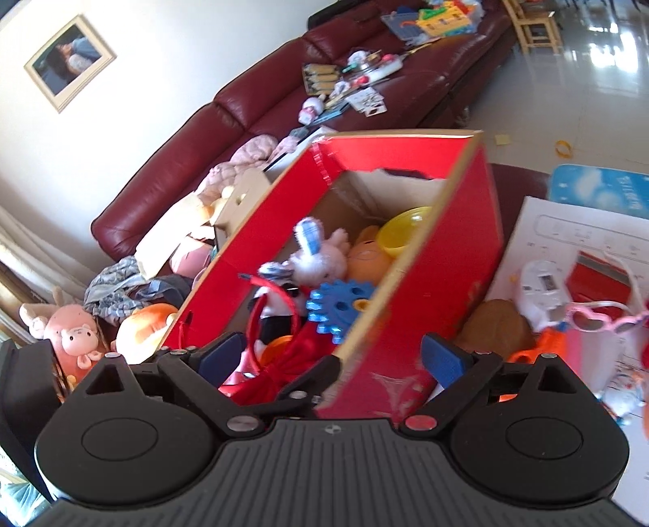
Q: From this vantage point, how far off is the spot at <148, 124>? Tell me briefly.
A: 131 centimetres or so.
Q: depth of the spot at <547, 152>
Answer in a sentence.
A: It's 109 centimetres away.
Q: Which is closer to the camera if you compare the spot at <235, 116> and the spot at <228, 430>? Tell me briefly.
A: The spot at <228, 430>, I think.
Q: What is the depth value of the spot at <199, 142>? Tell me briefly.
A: About 132 centimetres from the camera.
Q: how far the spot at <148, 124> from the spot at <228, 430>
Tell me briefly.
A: roughly 178 centimetres
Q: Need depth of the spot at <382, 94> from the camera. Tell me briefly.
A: Roughly 119 centimetres.
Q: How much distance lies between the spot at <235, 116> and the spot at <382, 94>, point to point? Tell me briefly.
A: Best guess: 76 centimetres.
